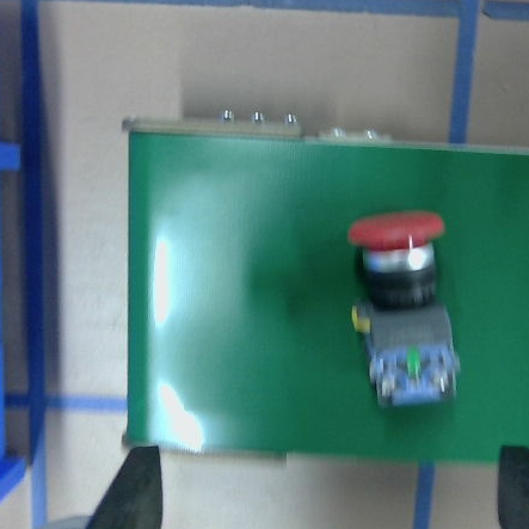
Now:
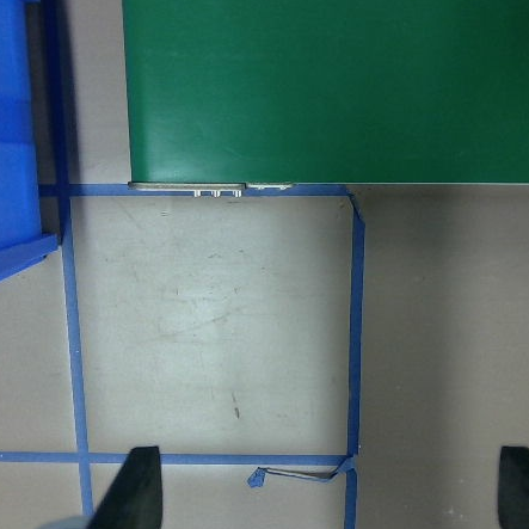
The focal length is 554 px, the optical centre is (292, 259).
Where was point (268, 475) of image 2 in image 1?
out of view
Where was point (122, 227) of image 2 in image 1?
[111, 451]
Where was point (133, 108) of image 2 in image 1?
[133, 345]
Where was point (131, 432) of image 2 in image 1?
out of view
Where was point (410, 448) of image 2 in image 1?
out of view
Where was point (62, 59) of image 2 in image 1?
[45, 238]
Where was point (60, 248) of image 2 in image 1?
[28, 474]
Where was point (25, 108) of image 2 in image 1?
out of view
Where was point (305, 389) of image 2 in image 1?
out of view
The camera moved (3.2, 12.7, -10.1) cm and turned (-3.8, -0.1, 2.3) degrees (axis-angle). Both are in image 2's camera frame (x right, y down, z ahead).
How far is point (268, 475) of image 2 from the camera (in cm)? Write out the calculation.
Same point in image 1: out of view, so can't triangulate
Estimated depth ~ 49.6 cm
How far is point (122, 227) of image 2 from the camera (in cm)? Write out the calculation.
Same point in image 1: (111, 451)
Lens distortion: small
Without the rotation = (111, 451) rotated by (3.8, 0.1, -2.3) degrees = (123, 417)
Disparity in y = 417 - 227 = 190 px
Pixels from centre = 417 - 259 = 158 px
Depth = (focal length * move down - pixels from centre * move ahead) / disparity = (554 * 12.7 - 158 * (-10.1)) / 190 = (7035.8 - (-1595.8)) / 190 = 8631.6 / 190 = 45.4 cm
